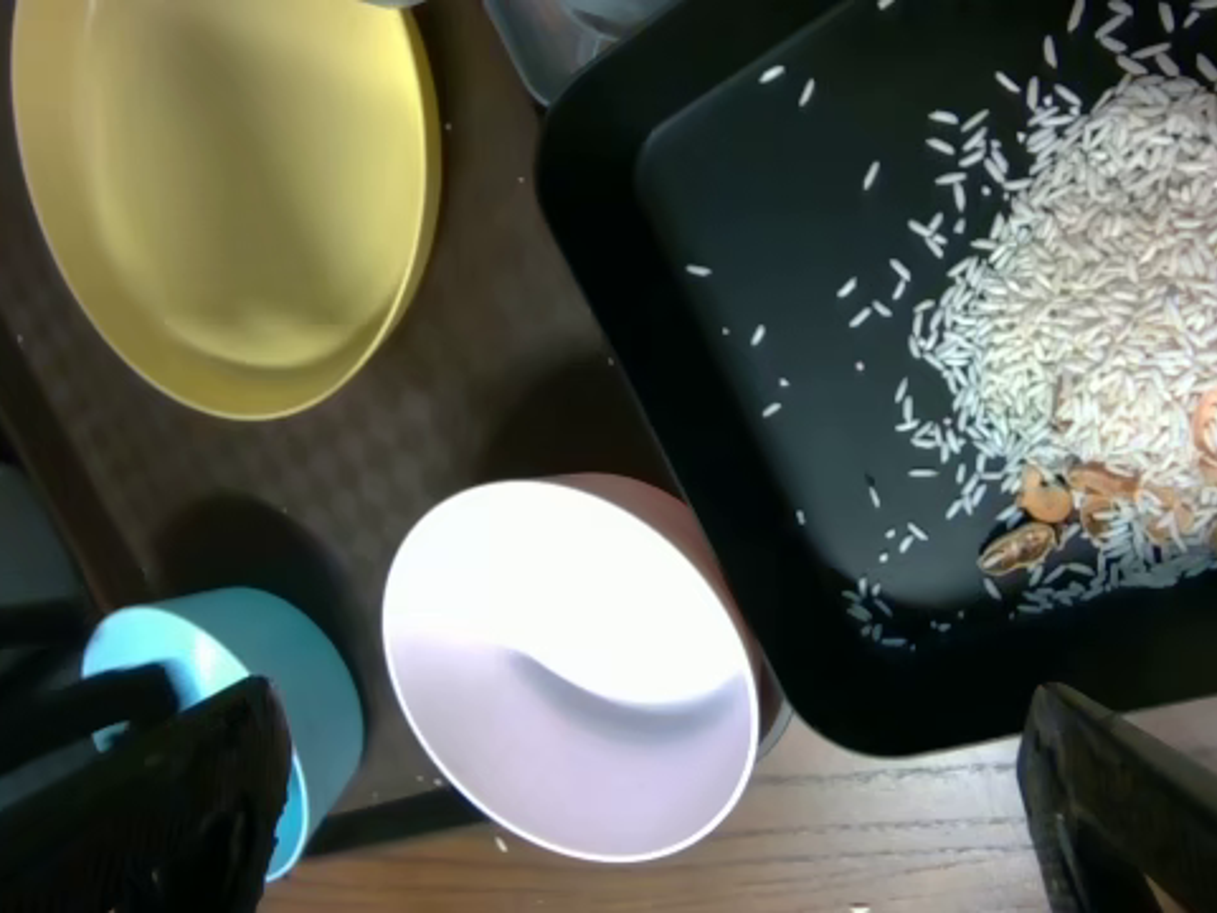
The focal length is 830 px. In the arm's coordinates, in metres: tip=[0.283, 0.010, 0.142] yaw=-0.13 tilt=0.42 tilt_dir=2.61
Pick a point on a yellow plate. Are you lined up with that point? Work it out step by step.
Yellow plate: pixel (226, 117)
Spot straight below the gripper: (854, 444)
Gap right in the picture ≈ -0.223 m
Gap up in the picture ≈ 0.095 m
Picture right, in the arm's axes = (cos(yaw), sin(yaw)) = (cos(-0.13), sin(-0.13)) = (0.992, -0.130)
Picture up, in the arm's axes = (-sin(yaw), cos(yaw)) = (0.130, 0.992)
Move = gap right * picture right + gap up * picture up = -0.223 * (0.992, -0.130) + 0.095 * (0.130, 0.992) = (-0.209, 0.123) m
Goal = tip + move = (0.283, 0.010) + (-0.209, 0.123) = (0.074, 0.133) m
Distance to move = sqrt((-0.209)^2 + 0.123^2) = 0.243 m
Lined up (within 0.02 m)? 0.243 >= 0.02, so no
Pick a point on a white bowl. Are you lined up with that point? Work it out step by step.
White bowl: pixel (569, 655)
Spot straight below the gripper: (854, 444)
Gap right in the picture ≈ -0.092 m
Gap up in the picture ≈ -0.086 m
Picture right, in the arm's axes = (cos(yaw), sin(yaw)) = (cos(-0.13), sin(-0.13)) = (0.992, -0.130)
Picture up, in the arm's axes = (-sin(yaw), cos(yaw)) = (0.130, 0.992)
Move = gap right * picture right + gap up * picture up = -0.092 * (0.992, -0.130) + (-0.086) * (0.130, 0.992) = (-0.102, -0.073) m
Goal = tip + move = (0.283, 0.010) + (-0.102, -0.073) = (0.181, -0.063) m
Distance to move = sqrt((-0.102)^2 + (-0.073)^2) = 0.125 m
Lined up (within 0.02 m)? 0.125 >= 0.02, so no
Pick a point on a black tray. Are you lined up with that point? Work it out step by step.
Black tray: pixel (693, 173)
Spot straight below the gripper: (854, 444)
Gap right in the picture ≈ -0.050 m
Gap up in the picture ≈ 0.073 m
Picture right, in the arm's axes = (cos(yaw), sin(yaw)) = (cos(-0.13), sin(-0.13)) = (0.992, -0.130)
Picture up, in the arm's axes = (-sin(yaw), cos(yaw)) = (0.130, 0.992)
Move = gap right * picture right + gap up * picture up = -0.050 * (0.992, -0.130) + 0.073 * (0.130, 0.992) = (-0.040, 0.079) m
Goal = tip + move = (0.283, 0.010) + (-0.040, 0.079) = (0.243, 0.089) m
Distance to move = sqrt((-0.040)^2 + 0.079^2) = 0.089 m
Lined up (within 0.02 m)? 0.089 >= 0.02, so no
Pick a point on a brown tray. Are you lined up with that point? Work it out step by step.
Brown tray: pixel (204, 503)
Spot straight below the gripper: (854, 444)
Gap right in the picture ≈ -0.267 m
Gap up in the picture ≈ -0.055 m
Picture right, in the arm's axes = (cos(yaw), sin(yaw)) = (cos(-0.13), sin(-0.13)) = (0.992, -0.130)
Picture up, in the arm's axes = (-sin(yaw), cos(yaw)) = (0.130, 0.992)
Move = gap right * picture right + gap up * picture up = -0.267 * (0.992, -0.130) + (-0.055) * (0.130, 0.992) = (-0.272, -0.020) m
Goal = tip + move = (0.283, 0.010) + (-0.272, -0.020) = (0.011, -0.010) m
Distance to move = sqrt((-0.272)^2 + (-0.020)^2) = 0.273 m
Lined up (within 0.02 m)? 0.273 >= 0.02, so no
